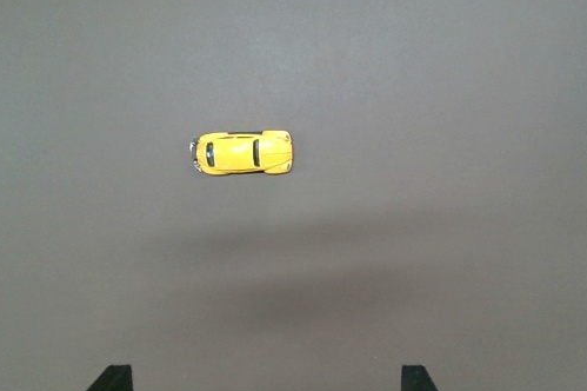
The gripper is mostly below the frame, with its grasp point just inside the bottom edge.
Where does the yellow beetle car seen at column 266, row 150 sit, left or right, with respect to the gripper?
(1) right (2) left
2
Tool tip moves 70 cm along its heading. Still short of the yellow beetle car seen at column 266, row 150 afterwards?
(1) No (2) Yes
1
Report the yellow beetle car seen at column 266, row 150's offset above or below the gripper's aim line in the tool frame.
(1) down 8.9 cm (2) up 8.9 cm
2
